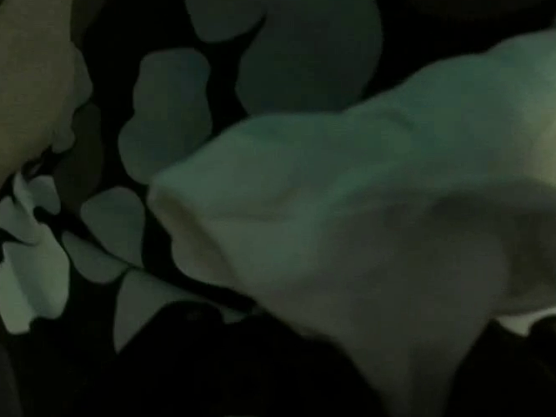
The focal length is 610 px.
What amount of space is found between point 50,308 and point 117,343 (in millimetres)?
74

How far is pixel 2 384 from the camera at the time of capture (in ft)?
1.331

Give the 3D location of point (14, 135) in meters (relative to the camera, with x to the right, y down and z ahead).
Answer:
(-0.472, -0.130, 1.079)

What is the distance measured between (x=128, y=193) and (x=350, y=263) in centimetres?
25.1

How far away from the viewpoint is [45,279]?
0.397m

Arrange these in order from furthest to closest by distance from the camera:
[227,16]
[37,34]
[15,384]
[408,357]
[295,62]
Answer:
[37,34], [15,384], [227,16], [295,62], [408,357]

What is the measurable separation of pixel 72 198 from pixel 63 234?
3.1 cm

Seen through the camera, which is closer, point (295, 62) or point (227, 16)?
point (295, 62)

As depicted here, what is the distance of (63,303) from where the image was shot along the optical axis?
1.233 ft

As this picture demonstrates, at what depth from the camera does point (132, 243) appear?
339 millimetres

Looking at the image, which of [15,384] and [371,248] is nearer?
[371,248]

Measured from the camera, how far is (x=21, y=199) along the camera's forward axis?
1.562ft

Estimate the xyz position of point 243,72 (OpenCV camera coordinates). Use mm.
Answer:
(-17, -67, 304)

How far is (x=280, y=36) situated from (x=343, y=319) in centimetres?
19.9

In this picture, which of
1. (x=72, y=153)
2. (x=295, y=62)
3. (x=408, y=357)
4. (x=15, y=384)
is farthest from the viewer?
(x=72, y=153)

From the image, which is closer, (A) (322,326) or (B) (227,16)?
(A) (322,326)

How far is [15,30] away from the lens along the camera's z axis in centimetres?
100.3

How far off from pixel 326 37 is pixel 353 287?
17.6 centimetres

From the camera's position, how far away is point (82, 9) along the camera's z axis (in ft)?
1.451

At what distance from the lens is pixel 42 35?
100.2 cm

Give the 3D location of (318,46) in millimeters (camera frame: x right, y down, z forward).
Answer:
(18, -73, 279)

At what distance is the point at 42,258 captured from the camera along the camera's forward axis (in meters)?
0.407

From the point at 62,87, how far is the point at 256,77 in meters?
0.832
